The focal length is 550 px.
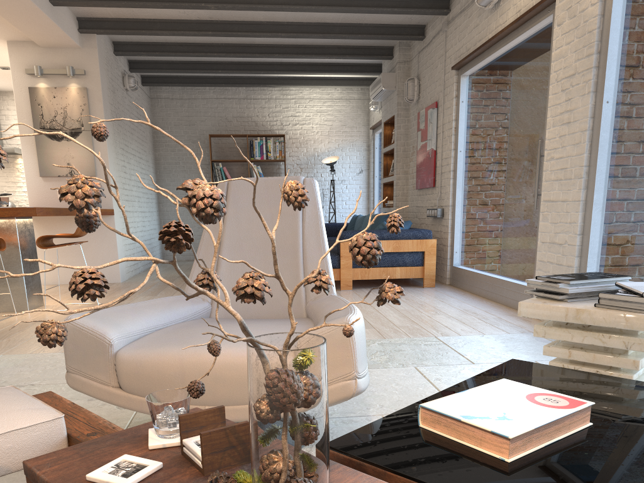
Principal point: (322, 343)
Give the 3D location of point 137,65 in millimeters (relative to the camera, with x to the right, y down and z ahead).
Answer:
(-2714, -4088, 8062)

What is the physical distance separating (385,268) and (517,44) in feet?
7.91

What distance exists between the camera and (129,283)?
697cm

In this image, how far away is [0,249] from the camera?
184 inches

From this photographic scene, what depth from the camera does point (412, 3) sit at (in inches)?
229

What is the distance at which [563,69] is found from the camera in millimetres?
3788

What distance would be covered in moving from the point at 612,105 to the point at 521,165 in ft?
3.97

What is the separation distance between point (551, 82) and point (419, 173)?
3168 mm

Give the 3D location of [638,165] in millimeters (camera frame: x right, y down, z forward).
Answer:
(1863, -1051, 3226)

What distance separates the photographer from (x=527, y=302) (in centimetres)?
207

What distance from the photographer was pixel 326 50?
7.48 metres

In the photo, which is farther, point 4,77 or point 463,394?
point 4,77

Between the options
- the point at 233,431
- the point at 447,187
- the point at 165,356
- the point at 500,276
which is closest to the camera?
the point at 233,431

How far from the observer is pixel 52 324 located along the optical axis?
599mm

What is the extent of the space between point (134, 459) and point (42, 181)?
6.77m

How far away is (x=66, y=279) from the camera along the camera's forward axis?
6.97 meters

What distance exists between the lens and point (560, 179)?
153 inches

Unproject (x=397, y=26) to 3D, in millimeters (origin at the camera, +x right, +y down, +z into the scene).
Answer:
(918, -3847, 6641)

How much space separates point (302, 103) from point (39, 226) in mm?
5296

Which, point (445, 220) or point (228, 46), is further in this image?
point (228, 46)

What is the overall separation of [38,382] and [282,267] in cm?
152

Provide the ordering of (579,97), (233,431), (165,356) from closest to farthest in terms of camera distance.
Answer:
(233,431) < (165,356) < (579,97)
